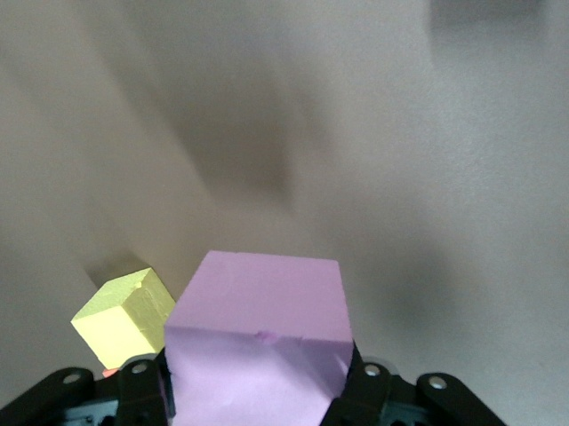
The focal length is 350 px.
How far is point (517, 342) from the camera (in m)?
0.294
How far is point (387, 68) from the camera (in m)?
0.220
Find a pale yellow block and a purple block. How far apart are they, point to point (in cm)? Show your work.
Pale yellow block: at (119, 323), depth ≈ 29.3 cm
Purple block: at (258, 333), depth ≈ 10.9 cm
Offset across the image ≈ 14.5 cm
Depth offset = 29.3 - 10.9 = 18.4 cm
Total distance = sqrt(offset across the image^2 + depth offset^2) = sqrt(14.5^2 + 18.4^2) = 23.4 cm
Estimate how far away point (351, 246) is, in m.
0.282
